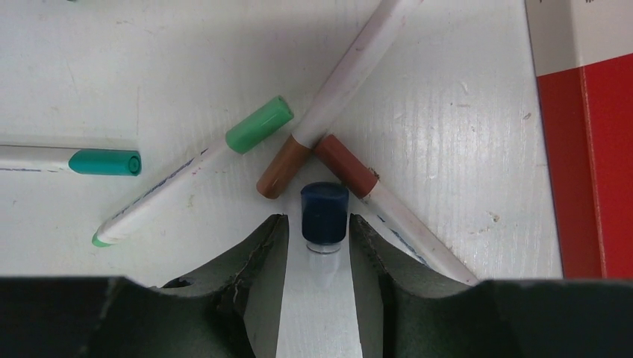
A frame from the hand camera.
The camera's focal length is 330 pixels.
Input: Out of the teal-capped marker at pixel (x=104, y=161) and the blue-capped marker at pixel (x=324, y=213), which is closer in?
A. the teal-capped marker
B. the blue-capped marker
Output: B
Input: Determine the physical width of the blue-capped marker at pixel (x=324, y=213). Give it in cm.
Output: 2.0 centimetres
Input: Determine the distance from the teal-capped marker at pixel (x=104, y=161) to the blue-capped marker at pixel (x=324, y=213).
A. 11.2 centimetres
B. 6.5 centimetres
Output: A
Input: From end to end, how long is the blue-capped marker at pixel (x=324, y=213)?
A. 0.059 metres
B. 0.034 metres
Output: B
